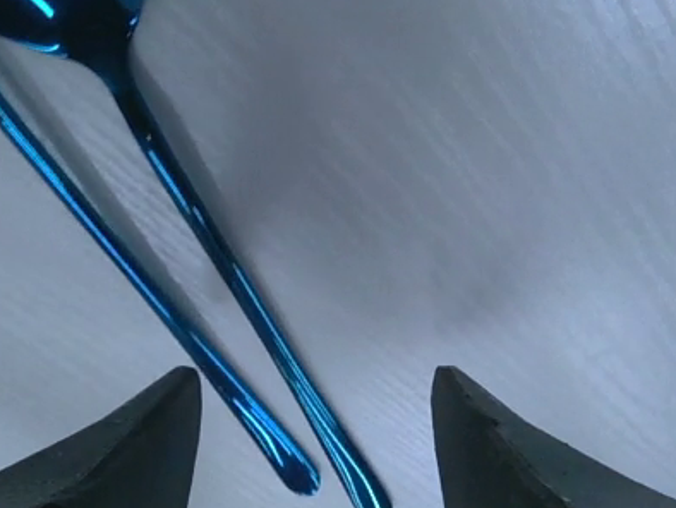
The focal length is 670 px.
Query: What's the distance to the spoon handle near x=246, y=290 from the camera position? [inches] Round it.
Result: I'd estimate 6in.
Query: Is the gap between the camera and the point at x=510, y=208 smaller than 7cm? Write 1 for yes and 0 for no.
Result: 0
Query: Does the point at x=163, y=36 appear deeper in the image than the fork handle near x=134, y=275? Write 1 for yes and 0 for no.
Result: 0
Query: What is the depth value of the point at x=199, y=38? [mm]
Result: Its depth is about 119mm.
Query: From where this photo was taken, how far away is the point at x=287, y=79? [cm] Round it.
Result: Around 12cm.
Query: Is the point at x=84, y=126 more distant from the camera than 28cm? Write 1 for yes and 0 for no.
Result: 0
